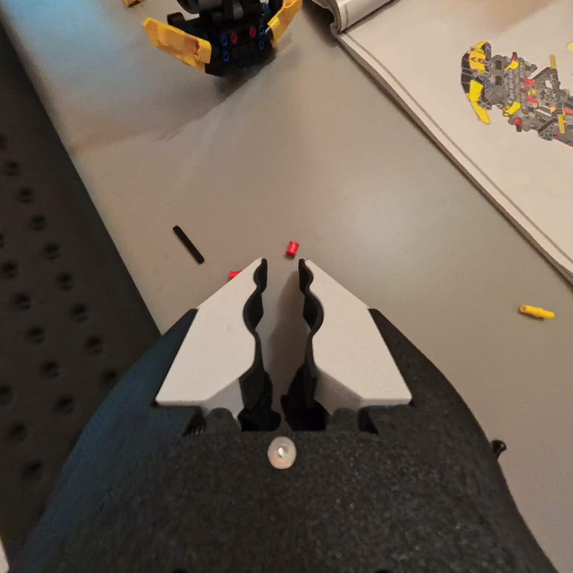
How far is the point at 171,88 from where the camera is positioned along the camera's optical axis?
18.7cm

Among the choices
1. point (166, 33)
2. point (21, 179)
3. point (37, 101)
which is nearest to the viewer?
point (166, 33)

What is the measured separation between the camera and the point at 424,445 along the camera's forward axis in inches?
2.13

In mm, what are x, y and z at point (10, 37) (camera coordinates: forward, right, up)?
(197, -226, 204)

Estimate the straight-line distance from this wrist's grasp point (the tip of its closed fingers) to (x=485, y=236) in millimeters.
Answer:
137

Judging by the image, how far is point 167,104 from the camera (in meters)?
0.185

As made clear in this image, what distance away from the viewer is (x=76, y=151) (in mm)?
180

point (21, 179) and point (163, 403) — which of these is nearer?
point (163, 403)

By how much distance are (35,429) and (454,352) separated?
23.9 cm

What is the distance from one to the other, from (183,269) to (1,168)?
0.129 metres

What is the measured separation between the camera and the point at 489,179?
0.167 m

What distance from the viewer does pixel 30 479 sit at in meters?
0.119

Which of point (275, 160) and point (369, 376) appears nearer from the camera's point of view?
point (369, 376)

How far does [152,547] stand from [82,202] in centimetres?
19.9

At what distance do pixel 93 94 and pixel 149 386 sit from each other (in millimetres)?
242

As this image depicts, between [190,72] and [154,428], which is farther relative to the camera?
[190,72]

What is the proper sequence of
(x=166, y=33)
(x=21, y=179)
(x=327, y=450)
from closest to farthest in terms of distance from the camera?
(x=327, y=450)
(x=166, y=33)
(x=21, y=179)

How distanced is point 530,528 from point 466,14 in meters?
0.352

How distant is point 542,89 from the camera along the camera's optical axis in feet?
0.580

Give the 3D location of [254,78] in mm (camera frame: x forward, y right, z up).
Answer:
(187, -25, 162)

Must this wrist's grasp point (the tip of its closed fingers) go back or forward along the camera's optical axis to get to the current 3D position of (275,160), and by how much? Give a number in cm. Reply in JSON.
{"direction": "forward", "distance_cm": 2.3}

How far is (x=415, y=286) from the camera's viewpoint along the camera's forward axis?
0.520 feet

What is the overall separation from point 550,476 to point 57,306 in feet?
0.984

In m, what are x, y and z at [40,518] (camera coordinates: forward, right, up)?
(0.116, -0.119, -0.112)

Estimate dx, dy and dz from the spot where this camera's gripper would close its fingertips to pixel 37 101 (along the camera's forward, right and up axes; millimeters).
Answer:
(29, -187, 125)

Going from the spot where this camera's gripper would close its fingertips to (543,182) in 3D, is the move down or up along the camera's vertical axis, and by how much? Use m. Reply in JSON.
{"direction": "up", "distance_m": 0.056}

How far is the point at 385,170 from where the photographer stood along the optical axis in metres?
0.172
